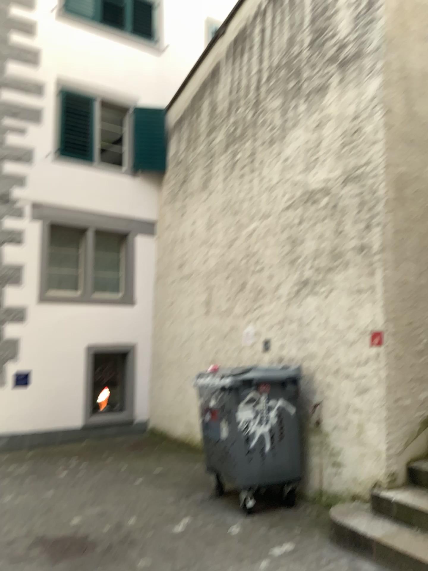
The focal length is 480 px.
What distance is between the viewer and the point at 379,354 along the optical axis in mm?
4016

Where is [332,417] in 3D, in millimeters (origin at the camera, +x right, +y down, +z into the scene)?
(1078, 1225, 4406)

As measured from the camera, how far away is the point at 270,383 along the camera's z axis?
179 inches

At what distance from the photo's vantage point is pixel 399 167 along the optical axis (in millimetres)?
4207

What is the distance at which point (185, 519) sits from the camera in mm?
4301

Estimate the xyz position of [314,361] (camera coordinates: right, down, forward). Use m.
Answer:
(0.98, 0.77, 4.73)

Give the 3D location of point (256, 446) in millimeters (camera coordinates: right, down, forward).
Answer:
(382, 1494, 4414)

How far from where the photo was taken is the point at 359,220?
434 centimetres

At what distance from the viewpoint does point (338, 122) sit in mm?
4746

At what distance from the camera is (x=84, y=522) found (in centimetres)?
445

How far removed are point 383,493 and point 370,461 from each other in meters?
0.27

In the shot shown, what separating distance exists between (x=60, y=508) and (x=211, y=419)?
5.81 feet

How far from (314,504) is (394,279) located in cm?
216

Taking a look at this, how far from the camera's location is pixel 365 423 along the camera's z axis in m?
4.03

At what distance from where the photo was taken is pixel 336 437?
4.32 metres

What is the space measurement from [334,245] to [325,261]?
0.63 feet

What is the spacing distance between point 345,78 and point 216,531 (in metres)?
4.34
